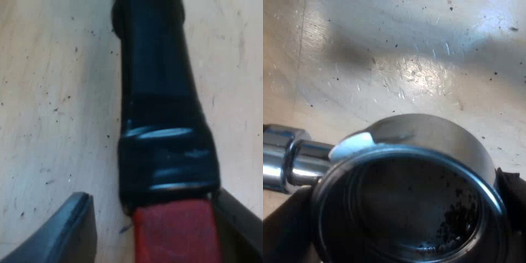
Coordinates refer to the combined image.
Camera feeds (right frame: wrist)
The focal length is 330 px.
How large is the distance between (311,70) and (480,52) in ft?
0.425

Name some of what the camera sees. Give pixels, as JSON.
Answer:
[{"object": "chrome collar", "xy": [274, 159]}]

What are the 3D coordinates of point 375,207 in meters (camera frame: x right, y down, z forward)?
(-0.007, 0.030, 0.129)

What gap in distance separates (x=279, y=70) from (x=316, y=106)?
0.042 meters

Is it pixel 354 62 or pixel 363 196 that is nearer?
pixel 363 196

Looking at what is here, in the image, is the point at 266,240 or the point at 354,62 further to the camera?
the point at 354,62

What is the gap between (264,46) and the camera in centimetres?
27.2

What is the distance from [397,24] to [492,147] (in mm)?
106

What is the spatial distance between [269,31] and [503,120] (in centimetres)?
18.8

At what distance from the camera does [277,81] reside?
0.916ft

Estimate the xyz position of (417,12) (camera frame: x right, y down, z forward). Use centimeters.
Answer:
(1.5, -7.7, 21.9)

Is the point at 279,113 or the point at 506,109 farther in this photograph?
the point at 279,113

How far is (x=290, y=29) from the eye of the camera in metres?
0.258

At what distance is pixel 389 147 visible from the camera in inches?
3.69

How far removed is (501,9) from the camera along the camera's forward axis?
0.200m

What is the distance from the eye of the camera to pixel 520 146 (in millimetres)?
224

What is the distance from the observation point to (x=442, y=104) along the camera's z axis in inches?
9.21

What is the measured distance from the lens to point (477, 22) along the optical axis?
20.8 cm
